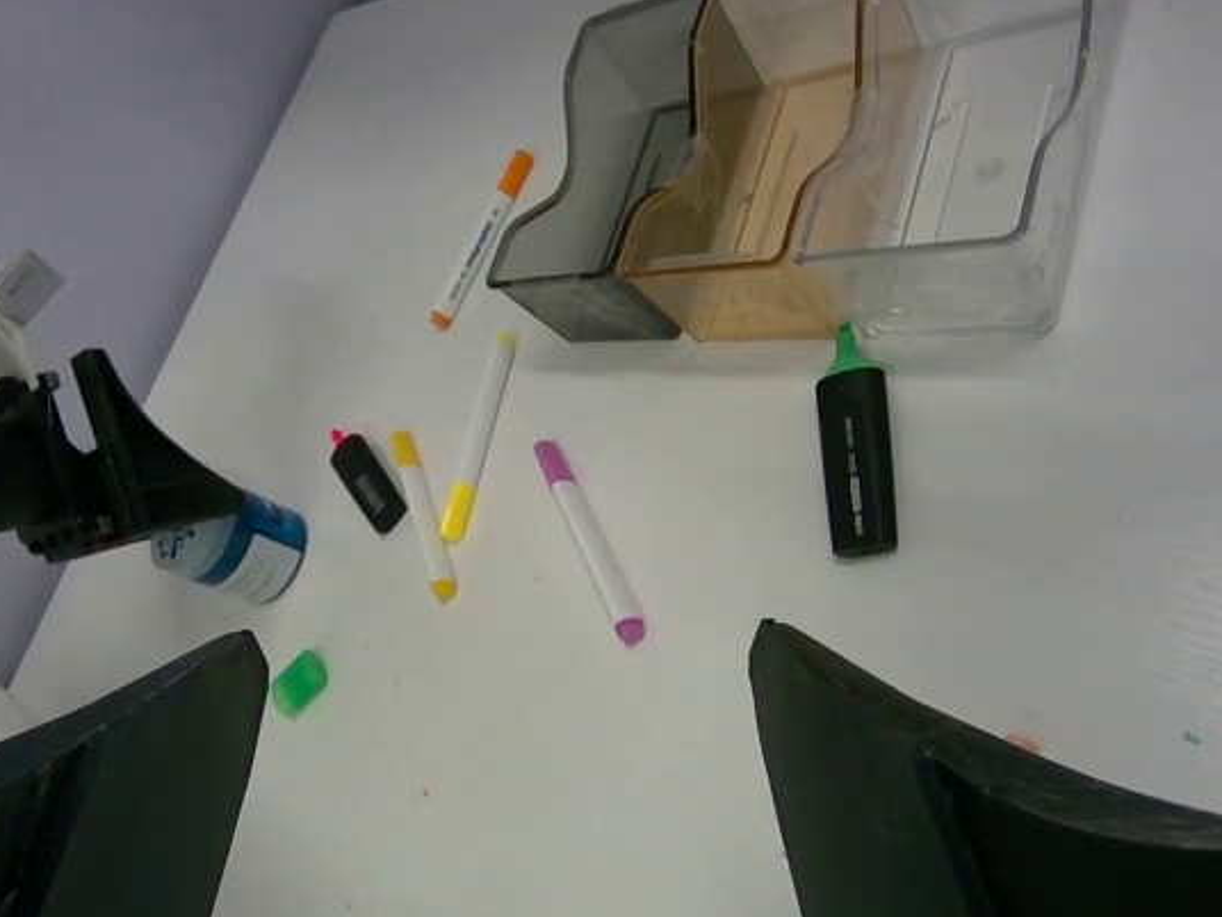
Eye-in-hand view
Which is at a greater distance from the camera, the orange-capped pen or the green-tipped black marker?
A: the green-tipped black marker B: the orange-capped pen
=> B
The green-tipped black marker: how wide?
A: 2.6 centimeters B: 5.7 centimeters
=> A
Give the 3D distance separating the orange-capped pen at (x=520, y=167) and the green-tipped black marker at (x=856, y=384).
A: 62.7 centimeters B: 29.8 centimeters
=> B
